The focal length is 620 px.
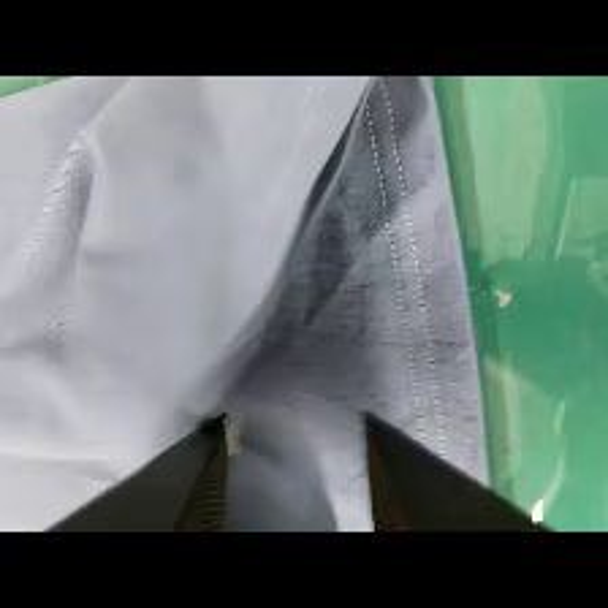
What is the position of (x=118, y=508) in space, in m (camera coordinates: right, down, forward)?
(-0.026, 0.030, 0.110)

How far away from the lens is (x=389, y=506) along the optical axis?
0.149 metres

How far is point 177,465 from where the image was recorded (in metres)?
0.131

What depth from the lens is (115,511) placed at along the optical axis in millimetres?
109

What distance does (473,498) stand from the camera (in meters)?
0.118

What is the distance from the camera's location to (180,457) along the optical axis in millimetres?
135

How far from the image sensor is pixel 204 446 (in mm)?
142

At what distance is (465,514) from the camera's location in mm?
112

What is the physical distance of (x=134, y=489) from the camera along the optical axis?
0.389ft

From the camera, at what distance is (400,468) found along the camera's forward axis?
0.452 ft
